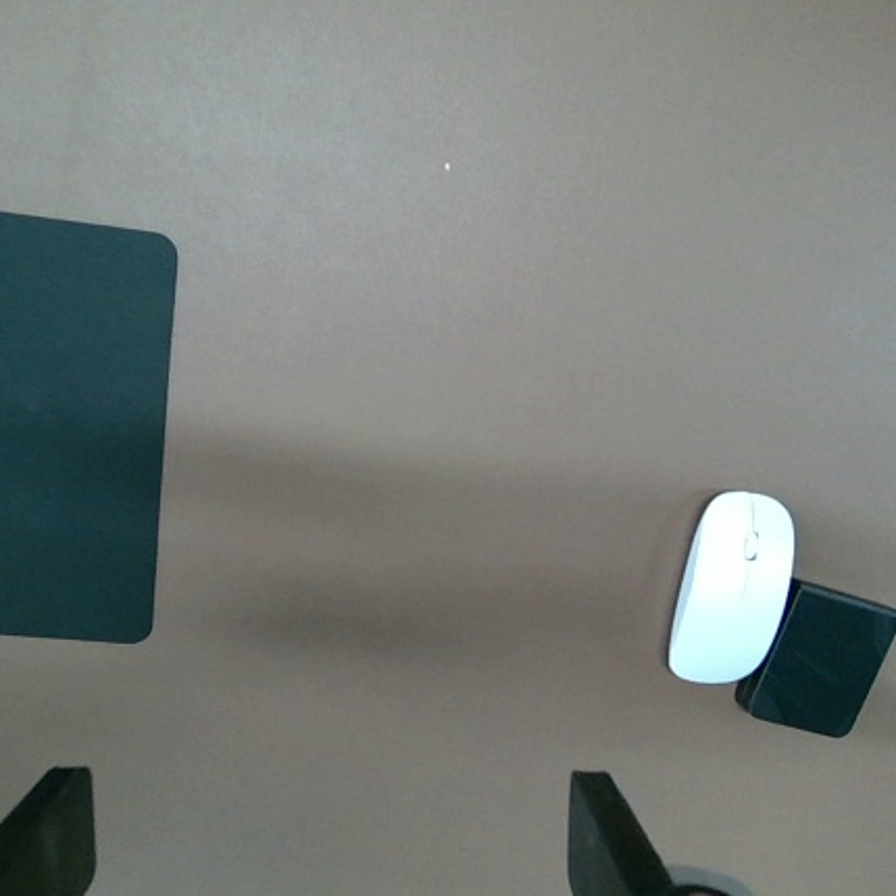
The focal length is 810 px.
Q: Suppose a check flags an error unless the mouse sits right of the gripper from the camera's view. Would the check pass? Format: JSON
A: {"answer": "yes"}
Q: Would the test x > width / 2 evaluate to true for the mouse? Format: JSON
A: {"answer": "yes"}
